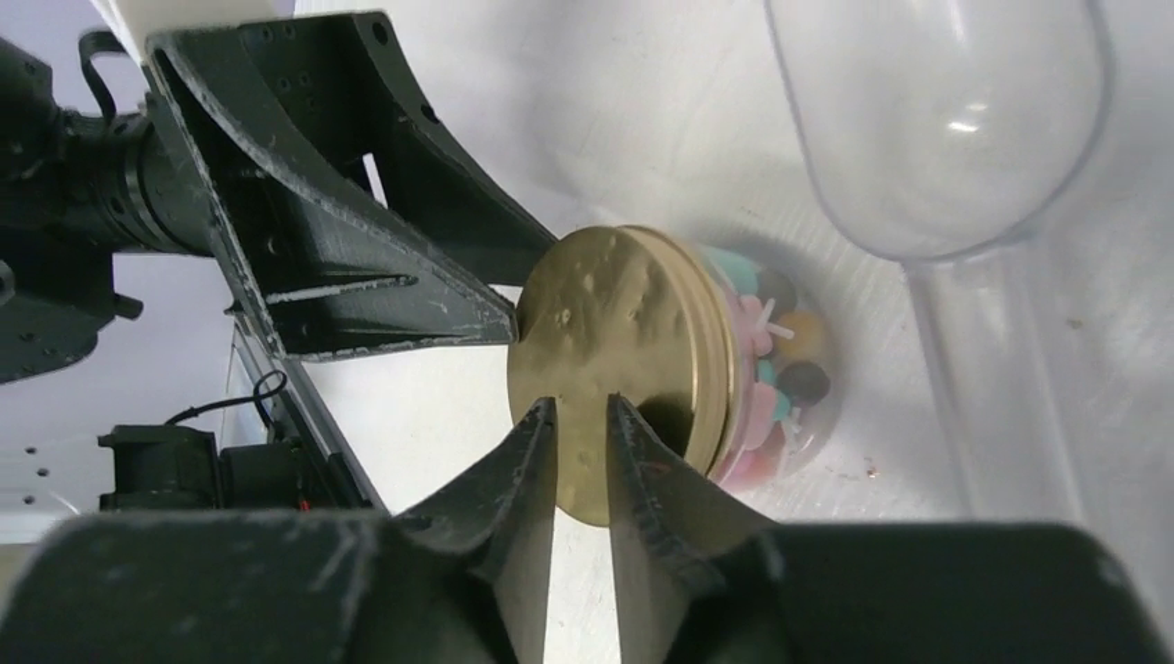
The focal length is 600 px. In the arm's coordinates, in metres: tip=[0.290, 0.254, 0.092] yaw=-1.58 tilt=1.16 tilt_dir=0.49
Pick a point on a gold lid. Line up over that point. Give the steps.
Gold lid: pixel (622, 314)
Going straight down, the gripper lands at: (757, 398)
Error right in the picture ≈ 0.004 m
Error up in the picture ≈ 0.024 m
Picture right, in the arm's axes = (cos(yaw), sin(yaw)) = (cos(-1.58), sin(-1.58)) = (-0.009, -1.000)
Picture up, in the arm's axes = (-sin(yaw), cos(yaw)) = (1.000, -0.009)
Move = error right * picture right + error up * picture up = 0.004 * (-0.009, -1.000) + 0.024 * (1.000, -0.009) = (0.024, -0.004) m
New position = tip + move = (0.290, 0.254) + (0.024, -0.004) = (0.314, 0.250) m
Distance to move = sqrt(0.024^2 + (-0.004)^2) = 0.024 m
Lined up before the move (within 0.02 m)? 0.024 >= 0.02, so no
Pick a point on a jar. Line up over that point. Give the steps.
Jar: pixel (662, 321)
Going straight down, the gripper lands at: (757, 398)
Error right in the picture ≈ 0.017 m (as if seen from straight overhead; perspective puts the point's pixel left of the landing spot)
Error up in the picture ≈ 0.022 m
Picture right, in the arm's axes = (cos(yaw), sin(yaw)) = (cos(-1.58), sin(-1.58)) = (-0.009, -1.000)
Picture up, in the arm's axes = (-sin(yaw), cos(yaw)) = (1.000, -0.009)
Move = error right * picture right + error up * picture up = 0.017 * (-0.009, -1.000) + 0.022 * (1.000, -0.009) = (0.022, -0.017) m
New position = tip + move = (0.290, 0.254) + (0.022, -0.017) = (0.312, 0.237) m
Distance to move = sqrt(0.022^2 + (-0.017)^2) = 0.028 m
Lined up before the move (within 0.02 m)? 0.028 >= 0.02, so no
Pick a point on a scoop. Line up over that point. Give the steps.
Scoop: pixel (947, 90)
Going straight down, the gripper lands at: (757, 398)
Error right in the picture ≈ 0.061 m
Error up in the picture ≈ 0.086 m
Picture right, in the arm's axes = (cos(yaw), sin(yaw)) = (cos(-1.58), sin(-1.58)) = (-0.009, -1.000)
Picture up, in the arm's axes = (-sin(yaw), cos(yaw)) = (1.000, -0.009)
Move = error right * picture right + error up * picture up = 0.061 * (-0.009, -1.000) + 0.086 * (1.000, -0.009) = (0.085, -0.062) m
New position = tip + move = (0.290, 0.254) + (0.085, -0.062) = (0.375, 0.192) m
Distance to move = sqrt(0.085^2 + (-0.062)^2) = 0.105 m
Lined up before the move (within 0.02 m)? 0.105 >= 0.02, so no
